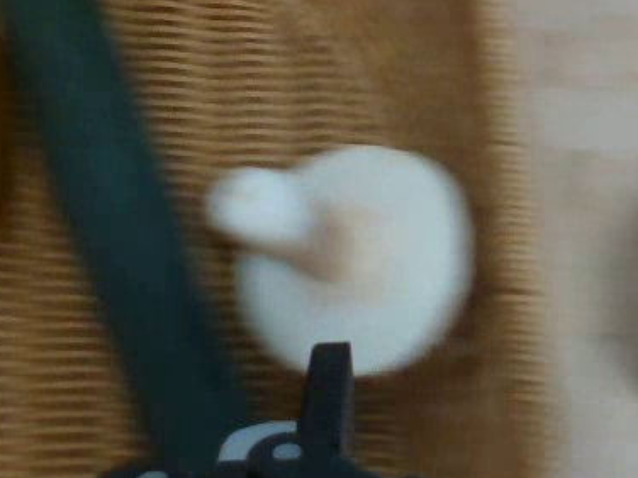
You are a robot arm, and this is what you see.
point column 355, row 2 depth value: 0.37 meters
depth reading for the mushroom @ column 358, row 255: 0.31 meters
